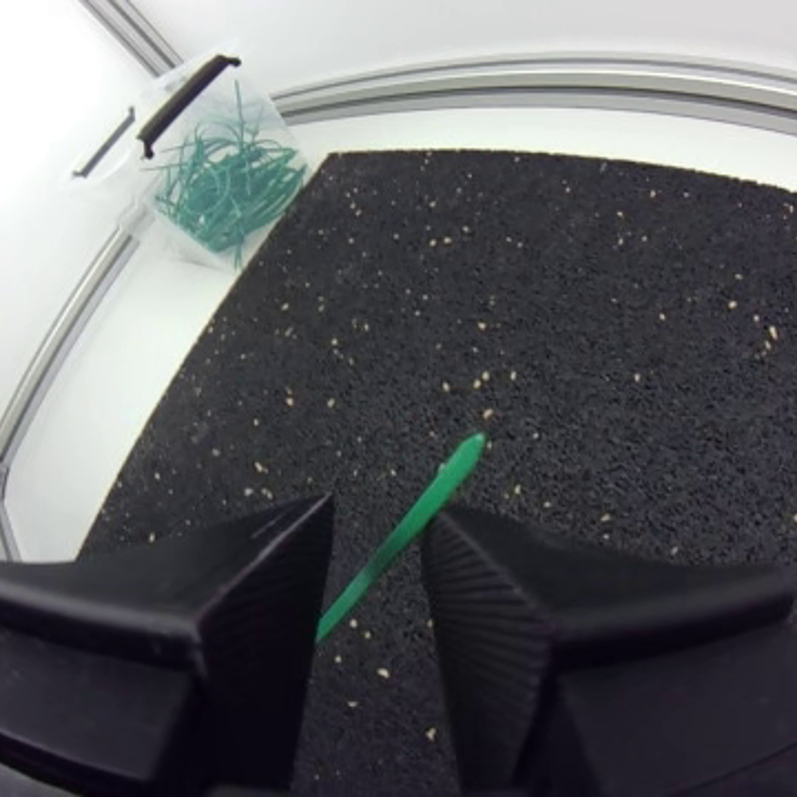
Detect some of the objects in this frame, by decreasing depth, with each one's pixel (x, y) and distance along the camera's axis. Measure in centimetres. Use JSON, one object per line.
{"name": "teal zip tie bundle", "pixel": [229, 180], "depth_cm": 44.5}
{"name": "clear plastic bin", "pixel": [211, 158], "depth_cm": 42.0}

